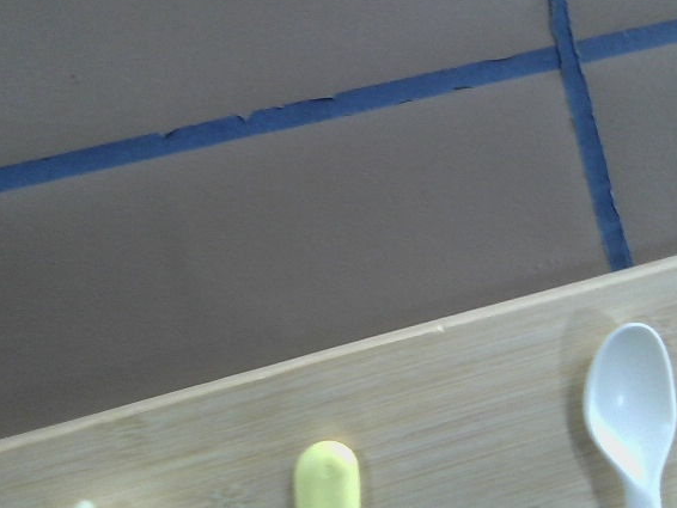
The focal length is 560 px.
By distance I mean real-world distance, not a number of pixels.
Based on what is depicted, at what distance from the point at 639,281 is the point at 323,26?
0.514 ft

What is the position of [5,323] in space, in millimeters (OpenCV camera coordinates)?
(-126, 26, 211)

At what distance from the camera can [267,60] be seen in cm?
22.1

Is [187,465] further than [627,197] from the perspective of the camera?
No

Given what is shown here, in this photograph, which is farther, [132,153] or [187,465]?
[132,153]

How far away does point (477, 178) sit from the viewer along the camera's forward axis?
0.730 feet

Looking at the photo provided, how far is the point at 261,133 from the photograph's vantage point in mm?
220

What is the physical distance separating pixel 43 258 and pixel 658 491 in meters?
0.240

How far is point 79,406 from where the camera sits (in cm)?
21.0

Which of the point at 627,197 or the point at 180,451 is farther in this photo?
the point at 627,197

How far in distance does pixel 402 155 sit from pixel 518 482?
0.130 metres

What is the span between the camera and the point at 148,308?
21.4 cm

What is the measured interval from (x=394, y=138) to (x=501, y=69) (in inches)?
2.07

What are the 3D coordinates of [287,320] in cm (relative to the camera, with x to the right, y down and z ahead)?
(-2.0, 2.6, 21.6)

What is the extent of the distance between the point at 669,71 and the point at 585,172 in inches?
2.23

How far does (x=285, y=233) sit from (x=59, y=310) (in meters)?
0.090

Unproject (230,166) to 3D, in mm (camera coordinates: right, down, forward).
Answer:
(-42, -34, 218)

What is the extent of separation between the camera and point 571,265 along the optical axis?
22.2 cm

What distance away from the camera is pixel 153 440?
196 mm

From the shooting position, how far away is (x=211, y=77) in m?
0.220

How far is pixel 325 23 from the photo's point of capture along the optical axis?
0.223 metres
